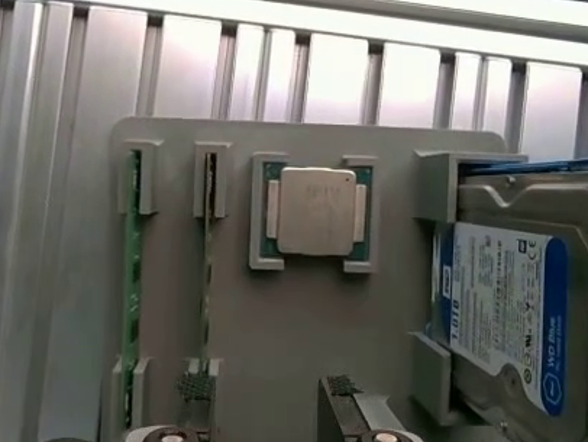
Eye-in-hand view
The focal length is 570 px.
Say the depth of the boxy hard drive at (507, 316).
Roughly 0.228 meters.
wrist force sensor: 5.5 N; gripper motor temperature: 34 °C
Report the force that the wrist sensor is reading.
The wrist force sensor reads 5.5 N.
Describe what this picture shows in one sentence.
A grey holder in front of a ribbed metallic surface holds two thin upright circuit boards, a silver processor and a hard drive with a blue and white label, with gripper fingers at the bottom edge.
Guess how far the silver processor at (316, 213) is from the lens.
Depth: 0.286 meters.
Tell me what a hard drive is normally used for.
It is used to store digital data for a computer.
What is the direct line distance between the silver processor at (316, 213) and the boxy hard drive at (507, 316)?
roughly 0.099 meters
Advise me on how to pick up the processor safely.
Grip it gently by its edges.
